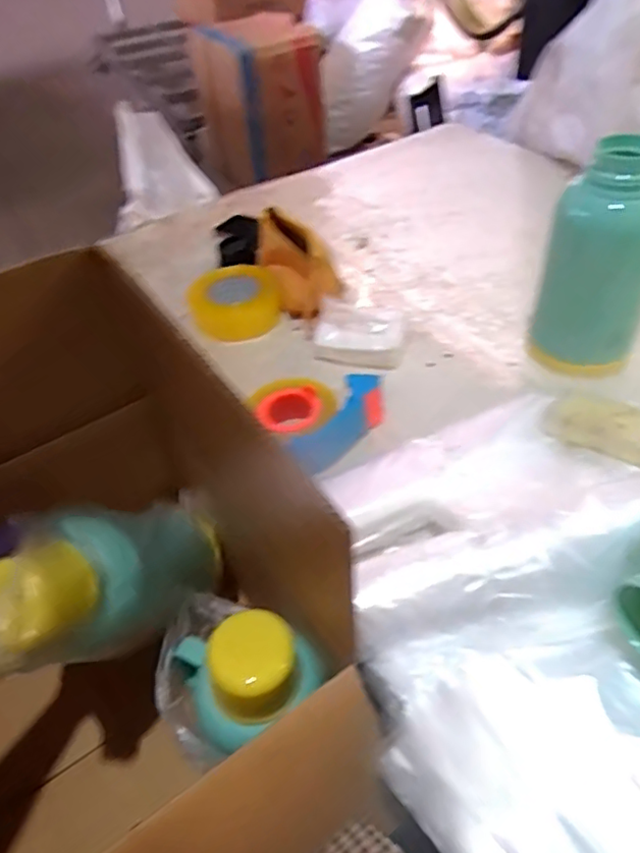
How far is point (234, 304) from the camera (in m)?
0.93
